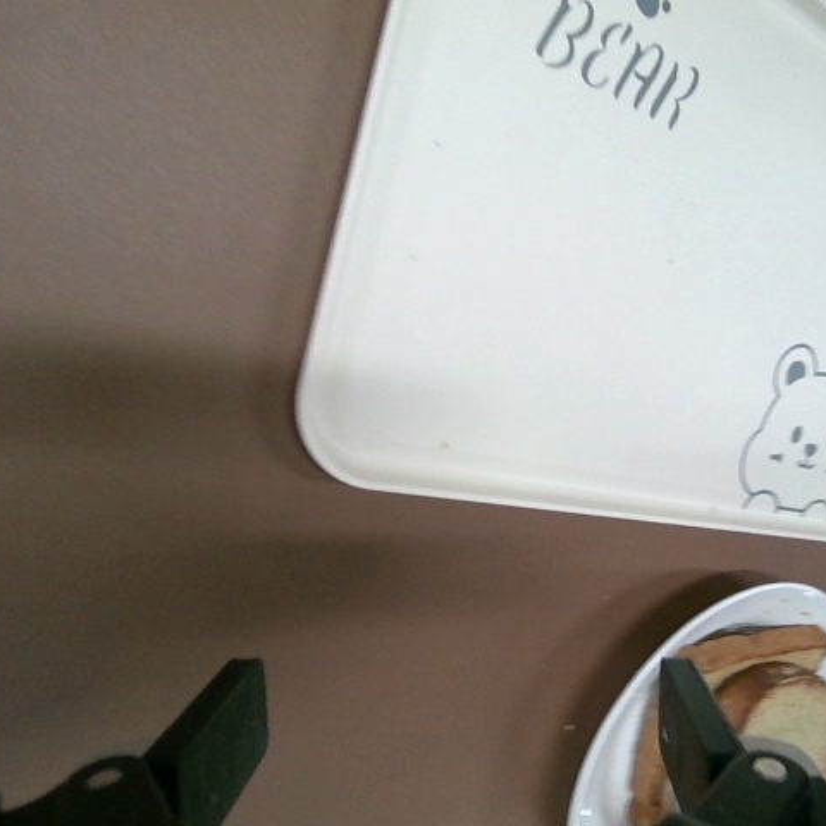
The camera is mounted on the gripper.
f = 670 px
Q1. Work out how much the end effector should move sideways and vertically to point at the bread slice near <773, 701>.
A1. 149 mm to the right / 100 mm down

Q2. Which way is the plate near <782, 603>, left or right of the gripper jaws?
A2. right

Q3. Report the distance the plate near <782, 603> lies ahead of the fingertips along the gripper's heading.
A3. approximately 208 mm

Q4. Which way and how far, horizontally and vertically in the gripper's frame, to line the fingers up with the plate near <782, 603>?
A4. 166 mm to the right / 60 mm down

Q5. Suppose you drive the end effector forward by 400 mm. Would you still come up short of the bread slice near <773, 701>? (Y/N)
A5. N

